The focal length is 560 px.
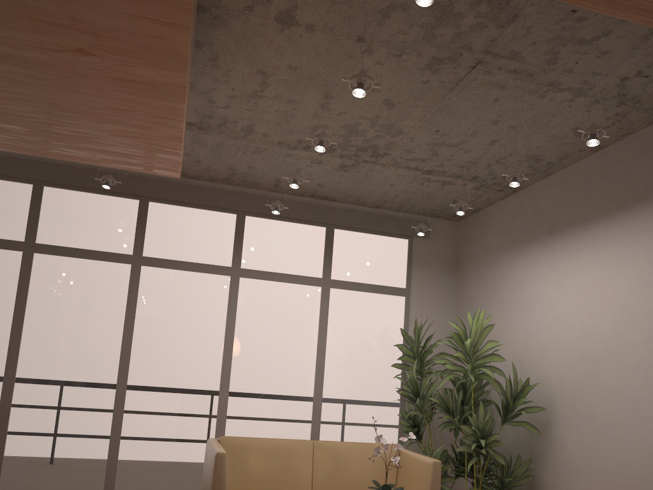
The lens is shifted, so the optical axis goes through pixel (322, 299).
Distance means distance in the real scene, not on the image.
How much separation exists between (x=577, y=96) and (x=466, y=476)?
130 inches

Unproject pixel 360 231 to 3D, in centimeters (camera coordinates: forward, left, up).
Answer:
(652, -44, 78)

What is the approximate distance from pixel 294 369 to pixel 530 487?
8.50ft

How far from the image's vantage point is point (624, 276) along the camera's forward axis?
4.25 meters

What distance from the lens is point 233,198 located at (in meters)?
6.13

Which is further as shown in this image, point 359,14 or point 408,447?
point 408,447

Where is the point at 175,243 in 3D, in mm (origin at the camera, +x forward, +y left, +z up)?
(5943, 1556, 594)

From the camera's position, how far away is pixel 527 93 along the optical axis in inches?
152

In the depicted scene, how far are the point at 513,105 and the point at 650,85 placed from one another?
850 millimetres

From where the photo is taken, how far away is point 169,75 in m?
2.46

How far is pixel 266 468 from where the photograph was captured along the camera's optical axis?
4671 millimetres

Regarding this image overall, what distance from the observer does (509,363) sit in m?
5.55

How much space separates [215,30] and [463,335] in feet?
10.2

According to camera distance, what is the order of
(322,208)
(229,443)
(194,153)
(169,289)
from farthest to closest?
1. (322,208)
2. (169,289)
3. (194,153)
4. (229,443)

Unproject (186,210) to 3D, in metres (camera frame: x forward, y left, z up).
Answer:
(6.02, 1.45, 0.96)

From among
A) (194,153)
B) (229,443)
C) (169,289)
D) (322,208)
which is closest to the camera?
(229,443)

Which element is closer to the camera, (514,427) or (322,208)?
(514,427)

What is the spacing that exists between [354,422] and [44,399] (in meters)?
3.17

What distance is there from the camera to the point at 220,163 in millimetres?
5549

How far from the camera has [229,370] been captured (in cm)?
593

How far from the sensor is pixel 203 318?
19.4 feet

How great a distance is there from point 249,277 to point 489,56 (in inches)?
136

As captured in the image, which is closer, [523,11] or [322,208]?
[523,11]
